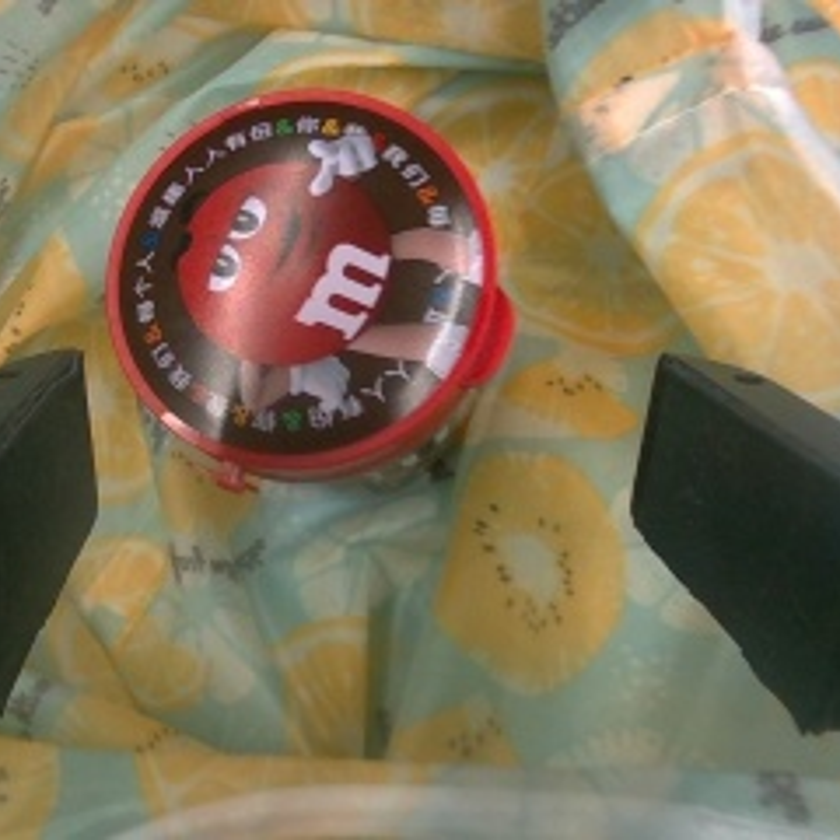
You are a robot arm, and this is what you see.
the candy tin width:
6.2 centimeters
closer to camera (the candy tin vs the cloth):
the candy tin
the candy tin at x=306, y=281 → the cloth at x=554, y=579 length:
8.0 centimeters
